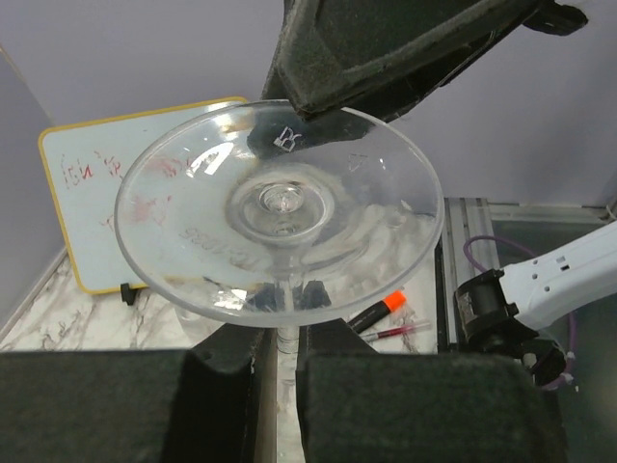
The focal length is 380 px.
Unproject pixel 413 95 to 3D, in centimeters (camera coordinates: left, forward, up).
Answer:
(-4.0, 14.8, 5.5)

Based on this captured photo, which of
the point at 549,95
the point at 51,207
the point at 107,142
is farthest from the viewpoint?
the point at 51,207

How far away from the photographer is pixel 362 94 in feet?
0.30

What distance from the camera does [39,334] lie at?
2.060 feet

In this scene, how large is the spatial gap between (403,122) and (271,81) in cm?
55.3

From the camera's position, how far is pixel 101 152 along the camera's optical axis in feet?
1.97

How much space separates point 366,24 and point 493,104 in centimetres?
57.7

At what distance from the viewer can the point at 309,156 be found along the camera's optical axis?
12.0 centimetres

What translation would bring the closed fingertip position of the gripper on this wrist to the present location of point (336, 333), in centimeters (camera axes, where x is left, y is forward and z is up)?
(-1.3, -6.1, -0.4)

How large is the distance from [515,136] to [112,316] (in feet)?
2.41

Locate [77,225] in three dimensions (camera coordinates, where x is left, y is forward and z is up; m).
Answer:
(0.389, 0.622, 0.018)

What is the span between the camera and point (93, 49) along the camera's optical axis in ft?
1.99

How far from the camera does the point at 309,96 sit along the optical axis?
0.271 feet

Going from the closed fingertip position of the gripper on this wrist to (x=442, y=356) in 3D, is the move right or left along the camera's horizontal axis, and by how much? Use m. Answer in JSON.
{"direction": "right", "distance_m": 0.018}

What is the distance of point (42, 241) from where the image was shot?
725 mm

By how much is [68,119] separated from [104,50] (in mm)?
195

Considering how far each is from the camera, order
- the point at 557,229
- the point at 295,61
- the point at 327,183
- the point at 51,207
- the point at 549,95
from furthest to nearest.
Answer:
the point at 51,207
the point at 557,229
the point at 549,95
the point at 327,183
the point at 295,61

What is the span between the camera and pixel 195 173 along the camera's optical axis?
11.4cm

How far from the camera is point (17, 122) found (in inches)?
26.05

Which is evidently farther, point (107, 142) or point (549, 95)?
point (107, 142)

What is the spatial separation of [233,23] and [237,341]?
0.57 m

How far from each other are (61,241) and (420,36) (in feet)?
2.85

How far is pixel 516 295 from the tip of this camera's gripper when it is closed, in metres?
0.34

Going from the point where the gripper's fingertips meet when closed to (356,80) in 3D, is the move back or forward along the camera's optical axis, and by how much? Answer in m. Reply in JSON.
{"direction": "back", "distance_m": 0.064}

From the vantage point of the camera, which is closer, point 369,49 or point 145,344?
point 369,49

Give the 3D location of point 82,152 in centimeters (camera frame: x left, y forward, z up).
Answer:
(36.8, 60.0, 13.3)

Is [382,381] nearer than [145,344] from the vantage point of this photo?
Yes
